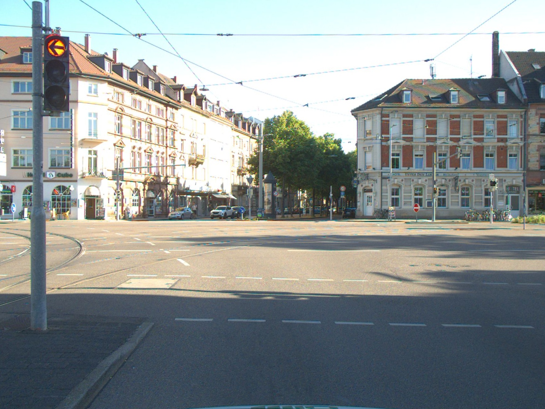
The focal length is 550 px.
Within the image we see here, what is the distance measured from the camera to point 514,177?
58362 mm

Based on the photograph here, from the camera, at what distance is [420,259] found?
48.2ft

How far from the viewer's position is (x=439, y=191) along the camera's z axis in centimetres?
5288

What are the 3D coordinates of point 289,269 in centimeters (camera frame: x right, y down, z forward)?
(37, 136, 1210)

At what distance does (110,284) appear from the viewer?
31.1 ft

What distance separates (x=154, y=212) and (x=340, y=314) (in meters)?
63.4

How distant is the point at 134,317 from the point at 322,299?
119 inches

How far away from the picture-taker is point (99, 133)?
2285 inches

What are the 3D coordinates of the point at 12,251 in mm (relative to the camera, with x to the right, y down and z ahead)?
(-7504, 1289, 15791)

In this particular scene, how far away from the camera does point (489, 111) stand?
192 ft

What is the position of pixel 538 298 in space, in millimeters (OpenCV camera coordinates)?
(4408, 1476, 9186)

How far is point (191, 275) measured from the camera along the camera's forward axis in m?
10.7

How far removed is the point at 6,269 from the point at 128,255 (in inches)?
138

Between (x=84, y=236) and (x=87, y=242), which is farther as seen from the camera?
(x=84, y=236)

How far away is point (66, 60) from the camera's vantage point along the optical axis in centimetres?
610

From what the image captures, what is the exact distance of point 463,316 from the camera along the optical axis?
7.57 metres

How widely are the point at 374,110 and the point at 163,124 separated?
2896 centimetres

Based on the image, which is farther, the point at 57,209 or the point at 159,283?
the point at 57,209

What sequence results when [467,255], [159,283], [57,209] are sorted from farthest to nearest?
[57,209]
[467,255]
[159,283]

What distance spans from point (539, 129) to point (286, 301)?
5824 centimetres

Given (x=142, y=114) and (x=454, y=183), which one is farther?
(x=142, y=114)

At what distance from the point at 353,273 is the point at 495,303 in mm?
3444

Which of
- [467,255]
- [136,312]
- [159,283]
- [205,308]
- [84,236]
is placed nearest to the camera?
[136,312]
